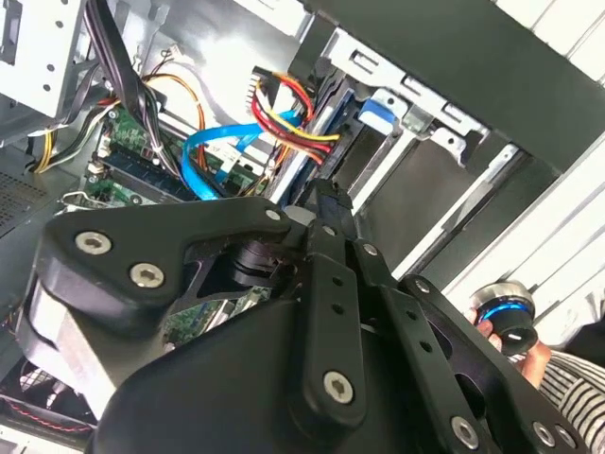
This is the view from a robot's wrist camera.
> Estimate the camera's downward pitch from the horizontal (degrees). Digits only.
61
